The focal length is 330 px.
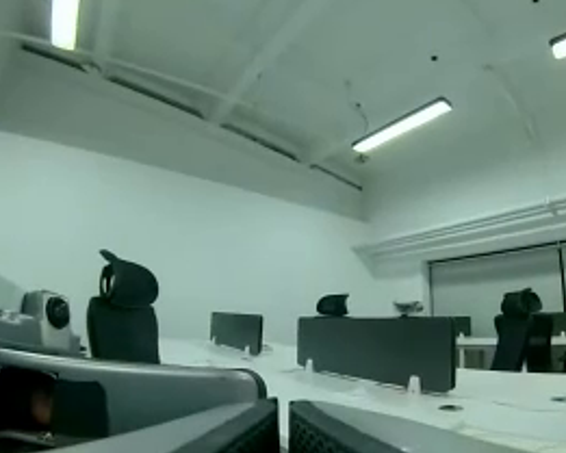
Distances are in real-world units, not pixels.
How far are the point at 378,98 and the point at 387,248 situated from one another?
214.2 cm

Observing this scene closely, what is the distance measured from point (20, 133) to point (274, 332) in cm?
352.4

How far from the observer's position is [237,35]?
9.660ft

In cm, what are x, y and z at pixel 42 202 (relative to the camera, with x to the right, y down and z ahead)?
(-230.4, -24.2, 272.7)

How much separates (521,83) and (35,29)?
16.807 ft

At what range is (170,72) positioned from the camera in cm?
346.1

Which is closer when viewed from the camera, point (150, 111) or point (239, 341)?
point (239, 341)

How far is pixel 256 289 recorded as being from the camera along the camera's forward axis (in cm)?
377.1

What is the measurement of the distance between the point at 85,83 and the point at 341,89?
2.917 meters

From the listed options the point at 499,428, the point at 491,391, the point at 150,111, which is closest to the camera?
the point at 499,428

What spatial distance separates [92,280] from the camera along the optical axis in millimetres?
2814

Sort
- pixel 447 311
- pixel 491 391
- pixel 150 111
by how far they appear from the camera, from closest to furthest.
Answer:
pixel 491 391, pixel 150 111, pixel 447 311

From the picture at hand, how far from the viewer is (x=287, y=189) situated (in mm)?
4449

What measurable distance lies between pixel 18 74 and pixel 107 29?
120.2cm

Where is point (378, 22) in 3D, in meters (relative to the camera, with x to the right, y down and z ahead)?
(0.859, -1.850, 2.645)

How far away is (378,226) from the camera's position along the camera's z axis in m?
5.024

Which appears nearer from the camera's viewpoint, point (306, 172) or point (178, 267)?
point (178, 267)

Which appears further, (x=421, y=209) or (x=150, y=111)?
(x=421, y=209)

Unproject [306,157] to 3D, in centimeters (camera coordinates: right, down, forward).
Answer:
(34.0, -99.0, 460.4)

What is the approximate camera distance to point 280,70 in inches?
132.39

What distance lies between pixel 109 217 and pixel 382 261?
12.770 ft

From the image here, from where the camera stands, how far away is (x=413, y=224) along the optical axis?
4.463 meters

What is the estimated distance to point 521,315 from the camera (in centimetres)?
156.2
